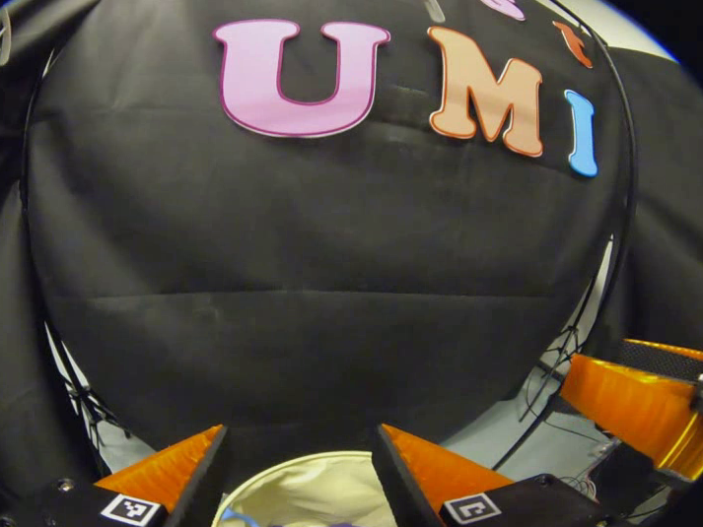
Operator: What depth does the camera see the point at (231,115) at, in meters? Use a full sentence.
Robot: The distance between the lens and the point at (231,115) is 0.423 m.
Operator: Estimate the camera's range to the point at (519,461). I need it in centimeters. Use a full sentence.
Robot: Relative to the camera, the point at (519,461) sits at a depth of 73.0 cm.
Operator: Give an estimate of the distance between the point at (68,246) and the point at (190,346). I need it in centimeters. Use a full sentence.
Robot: Taking depth into account, the point at (68,246) and the point at (190,346) are 28.6 cm apart.
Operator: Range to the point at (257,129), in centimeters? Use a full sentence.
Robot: The distance from the camera to the point at (257,129) is 44.0 cm.
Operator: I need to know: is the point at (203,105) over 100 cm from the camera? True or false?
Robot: false
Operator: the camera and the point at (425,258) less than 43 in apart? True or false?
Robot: true
